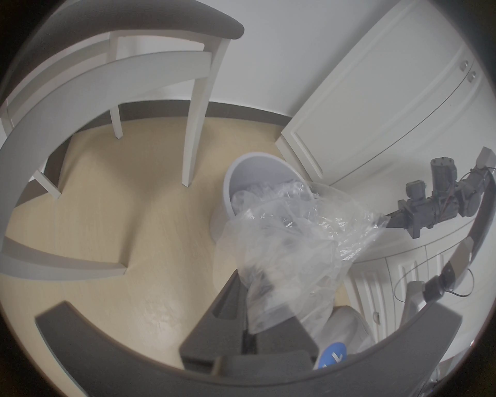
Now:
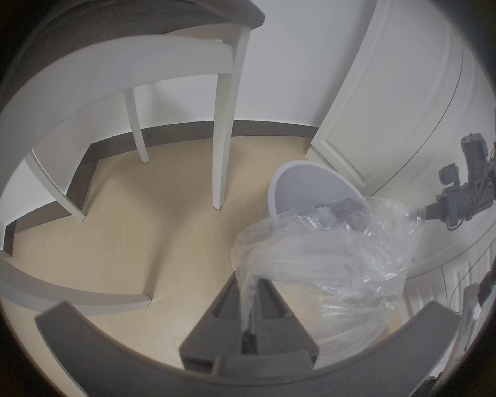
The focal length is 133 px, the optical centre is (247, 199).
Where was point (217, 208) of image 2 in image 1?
[186, 185]
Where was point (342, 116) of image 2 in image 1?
[313, 113]
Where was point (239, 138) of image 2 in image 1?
[213, 120]
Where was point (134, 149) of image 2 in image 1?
[108, 123]
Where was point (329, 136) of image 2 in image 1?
[298, 129]
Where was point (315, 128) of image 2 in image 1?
[288, 118]
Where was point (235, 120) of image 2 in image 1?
[212, 102]
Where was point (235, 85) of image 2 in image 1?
[209, 84]
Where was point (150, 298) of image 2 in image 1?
[126, 266]
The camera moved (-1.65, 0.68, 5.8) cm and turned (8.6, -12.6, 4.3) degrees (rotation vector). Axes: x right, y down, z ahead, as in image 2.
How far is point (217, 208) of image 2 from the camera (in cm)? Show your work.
Match in image 1: (186, 185)
Lens distortion: small
With the camera's turn undone = (186, 185) rotated by (-8.6, 12.6, -4.3) degrees = (219, 209)
Shift in x = 219 - 217 = 2 px, too small to triangulate
Estimated depth ≈ 39.8 cm
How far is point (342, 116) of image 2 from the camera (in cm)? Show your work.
Match in image 1: (313, 113)
Lens distortion: too large to triangulate
Estimated depth ≈ 43.7 cm
